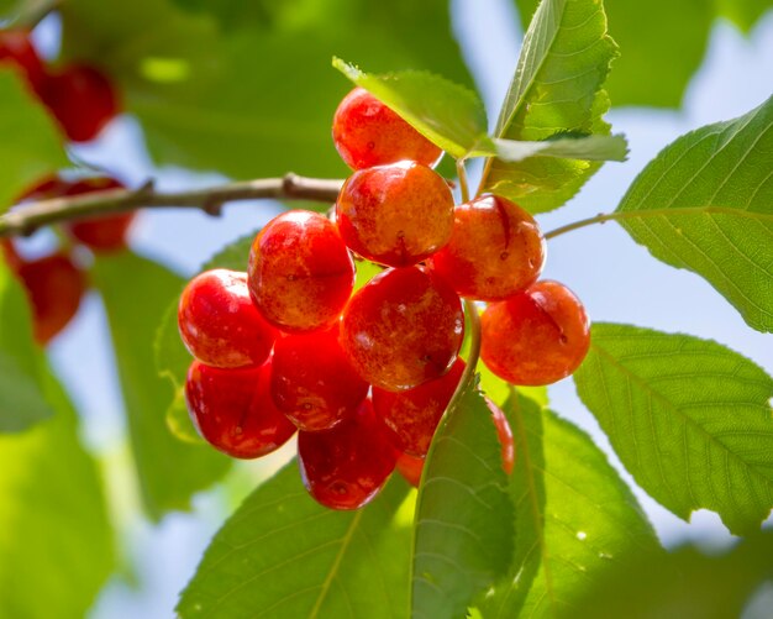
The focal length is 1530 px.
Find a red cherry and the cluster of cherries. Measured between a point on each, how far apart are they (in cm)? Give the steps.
Red cherry: pixel (300, 272), depth ≈ 24.3 cm
Cluster of cherries: pixel (374, 329), depth ≈ 24.2 cm
Difference in the image plane ≈ 1.5 cm
Depth difference = 24.3 - 24.2 = 0.1 cm
Straight-line distance = √(difference in the image plane² + depth difference²) = √(1.5² + 0.1²) = 1.5 cm
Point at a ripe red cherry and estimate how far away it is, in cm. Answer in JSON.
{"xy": [403, 329], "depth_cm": 24.0}
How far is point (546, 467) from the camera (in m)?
0.29
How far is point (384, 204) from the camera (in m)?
0.24
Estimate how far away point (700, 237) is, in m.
0.26
